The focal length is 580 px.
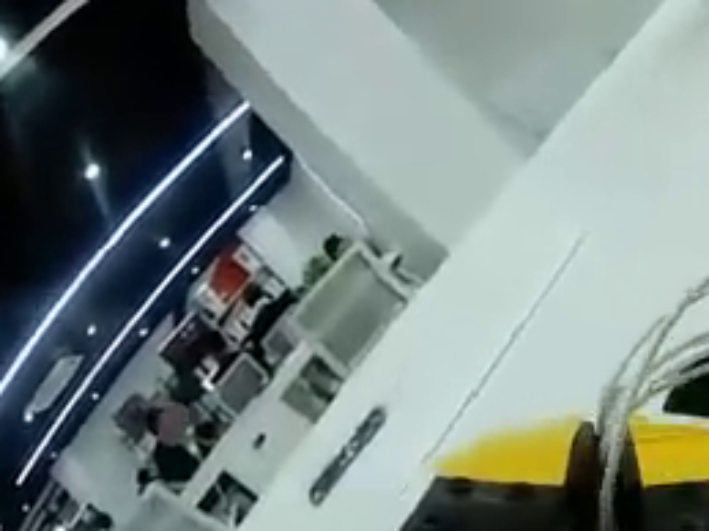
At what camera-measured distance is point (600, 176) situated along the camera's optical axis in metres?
0.473

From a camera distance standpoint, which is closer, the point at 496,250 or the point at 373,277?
the point at 496,250

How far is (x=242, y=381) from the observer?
2.706 meters

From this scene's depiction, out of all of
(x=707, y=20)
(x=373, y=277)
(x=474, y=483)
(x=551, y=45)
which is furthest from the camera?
(x=551, y=45)

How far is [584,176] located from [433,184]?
238.1cm

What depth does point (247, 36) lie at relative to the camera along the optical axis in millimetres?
2827

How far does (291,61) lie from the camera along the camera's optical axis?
2852 mm

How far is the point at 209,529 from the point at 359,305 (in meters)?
1.175

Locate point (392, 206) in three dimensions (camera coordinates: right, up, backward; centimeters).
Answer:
(19.5, 29.4, -291.5)

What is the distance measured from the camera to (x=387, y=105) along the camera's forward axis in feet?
9.484

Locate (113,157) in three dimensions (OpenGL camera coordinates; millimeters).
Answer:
(-1914, 687, -4154)

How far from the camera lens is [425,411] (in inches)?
17.63

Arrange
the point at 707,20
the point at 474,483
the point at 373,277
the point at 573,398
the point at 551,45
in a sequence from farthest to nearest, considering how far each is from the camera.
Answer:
the point at 551,45
the point at 373,277
the point at 707,20
the point at 573,398
the point at 474,483

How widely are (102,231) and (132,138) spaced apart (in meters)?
1.058

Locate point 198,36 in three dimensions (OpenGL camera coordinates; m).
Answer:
(-1.041, 1.283, -3.286)

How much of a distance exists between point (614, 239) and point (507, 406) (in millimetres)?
133

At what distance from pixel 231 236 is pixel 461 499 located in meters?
5.537

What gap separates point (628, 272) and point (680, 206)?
1.98 inches

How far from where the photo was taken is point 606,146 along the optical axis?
0.529m

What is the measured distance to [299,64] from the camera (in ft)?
9.354

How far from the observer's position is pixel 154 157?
4528mm

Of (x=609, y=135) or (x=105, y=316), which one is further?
(x=105, y=316)

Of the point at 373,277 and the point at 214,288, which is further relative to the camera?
the point at 214,288
